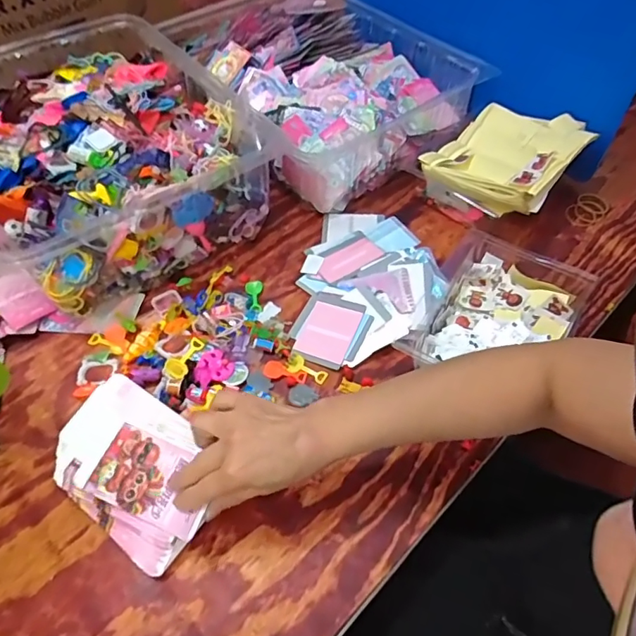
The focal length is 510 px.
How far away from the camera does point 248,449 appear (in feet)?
1.364

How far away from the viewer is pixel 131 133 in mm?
623

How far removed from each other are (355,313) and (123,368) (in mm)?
268

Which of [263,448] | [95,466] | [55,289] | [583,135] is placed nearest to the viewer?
[263,448]

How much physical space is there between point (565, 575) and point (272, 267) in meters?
0.469

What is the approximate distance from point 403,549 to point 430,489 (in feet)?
0.197

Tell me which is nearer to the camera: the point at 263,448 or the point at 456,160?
the point at 263,448

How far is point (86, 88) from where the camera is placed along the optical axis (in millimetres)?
694

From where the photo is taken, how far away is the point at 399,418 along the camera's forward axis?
0.424 meters

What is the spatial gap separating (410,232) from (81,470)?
1.572 ft

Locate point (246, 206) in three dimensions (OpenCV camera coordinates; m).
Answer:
(-0.091, -0.145, 0.661)

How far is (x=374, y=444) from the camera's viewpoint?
427 millimetres

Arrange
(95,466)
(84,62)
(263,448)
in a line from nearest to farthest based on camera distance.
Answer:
(263,448) → (95,466) → (84,62)

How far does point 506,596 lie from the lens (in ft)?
1.556

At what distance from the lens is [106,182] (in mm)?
573

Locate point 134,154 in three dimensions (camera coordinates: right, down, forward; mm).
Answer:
(-212, -190, 598)

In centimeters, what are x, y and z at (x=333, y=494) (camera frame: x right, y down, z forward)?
(1.6, 17.3, 50.8)

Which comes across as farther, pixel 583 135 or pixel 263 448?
pixel 583 135

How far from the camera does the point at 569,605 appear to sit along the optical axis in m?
0.453

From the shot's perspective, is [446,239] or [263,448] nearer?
[263,448]

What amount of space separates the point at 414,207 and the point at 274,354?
31.0 centimetres

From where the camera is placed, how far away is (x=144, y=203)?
556 millimetres

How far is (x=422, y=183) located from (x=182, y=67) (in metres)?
0.388
